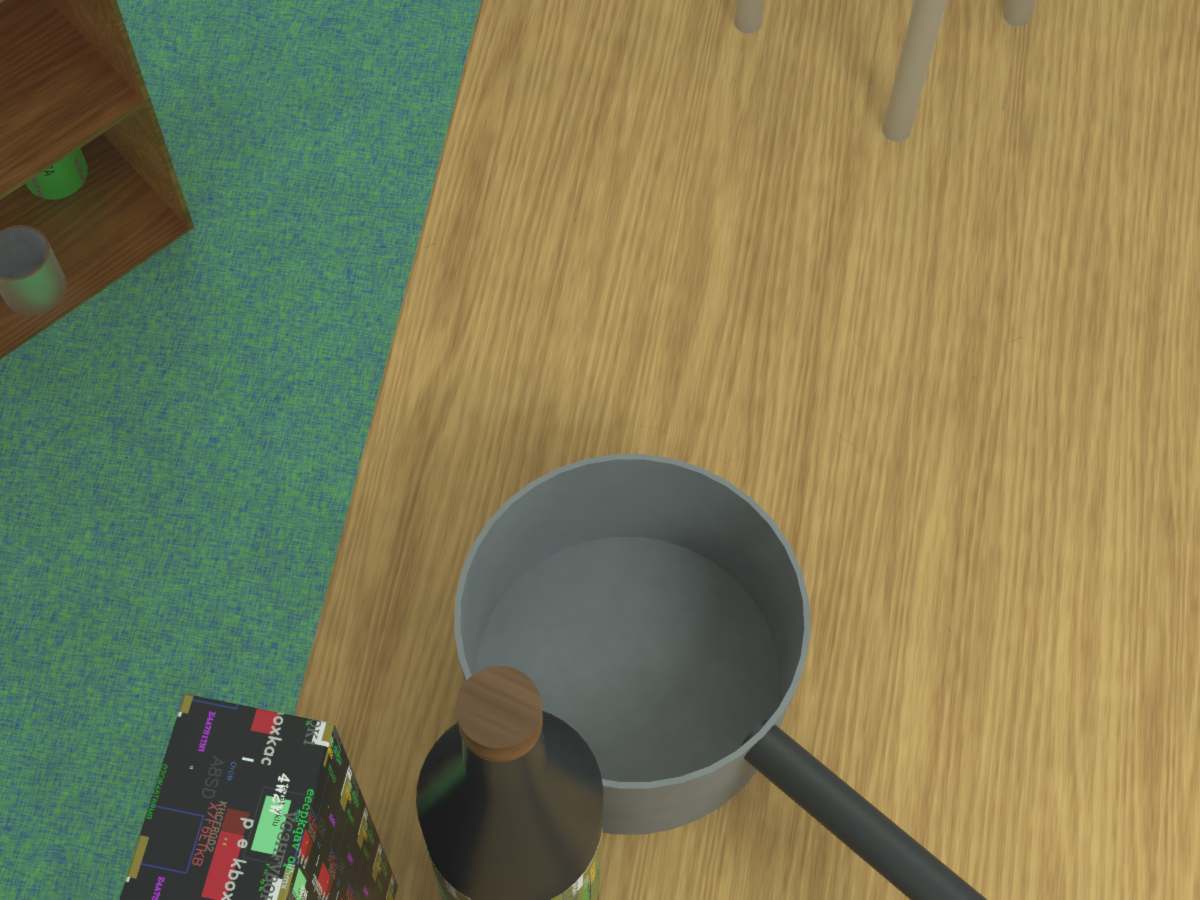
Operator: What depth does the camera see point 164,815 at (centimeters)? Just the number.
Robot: 66.1
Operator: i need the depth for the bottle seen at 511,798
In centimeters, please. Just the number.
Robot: 69.3
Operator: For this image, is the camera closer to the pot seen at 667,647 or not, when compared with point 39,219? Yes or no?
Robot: yes
